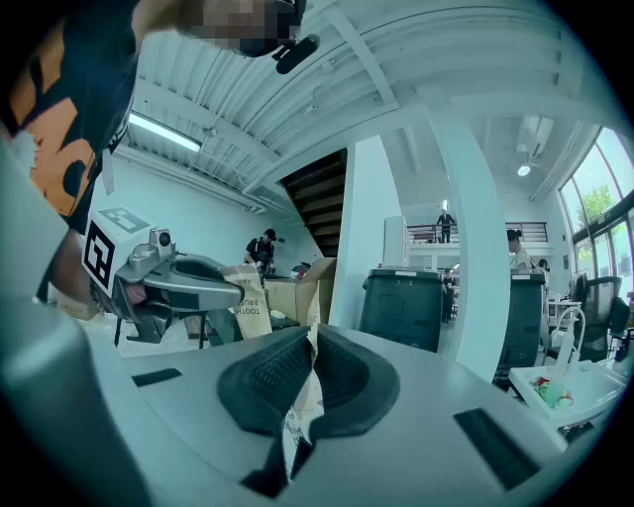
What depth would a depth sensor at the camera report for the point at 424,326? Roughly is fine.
0.7 meters
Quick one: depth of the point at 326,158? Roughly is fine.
1.9 meters
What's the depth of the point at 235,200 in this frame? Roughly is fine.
3.0 meters
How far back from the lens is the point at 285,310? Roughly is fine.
1.1 meters
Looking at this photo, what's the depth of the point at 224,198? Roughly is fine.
2.9 meters
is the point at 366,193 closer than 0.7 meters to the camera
no
